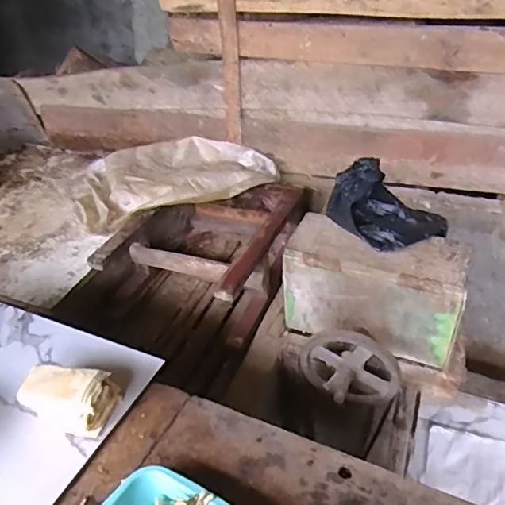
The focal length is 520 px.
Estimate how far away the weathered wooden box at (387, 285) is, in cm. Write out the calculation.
Edge pixels: (282, 268), (464, 309)
Actual size ≈ 38.4 cm
Size in pixels = sqrt((464 - 282)^2 + (309 - 268)^2) = 187 px
Distance from the camera = focal length * actual size / size in pixels = 520 * 38.4 / 187 = 106.8 cm
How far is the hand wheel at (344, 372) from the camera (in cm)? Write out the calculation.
Edge pixels: (299, 367), (399, 367)
Actual size ≈ 19.7 cm
Size in pixels = 399 - 299 = 100 px
Distance from the camera = focal length * actual size / size in pixels = 520 * 19.7 / 100 = 102.4 cm
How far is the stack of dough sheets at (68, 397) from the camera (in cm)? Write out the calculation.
Edge pixels: (30, 369), (109, 417)
Actual size ≈ 14.3 cm
Size in pixels = sqrt((109 - 30)^2 + (417 - 369)^2) = 92 px
Distance from the camera = focal length * actual size / size in pixels = 520 * 14.3 / 92 = 80.8 cm
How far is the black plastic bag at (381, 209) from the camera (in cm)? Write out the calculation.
Edge pixels: (357, 159), (445, 237)
Actual size ≈ 23.6 cm
Size in pixels = sqrt((445 - 357)^2 + (237 - 159)^2) = 118 px
Distance from the camera = focal length * actual size / size in pixels = 520 * 23.6 / 118 = 104.0 cm
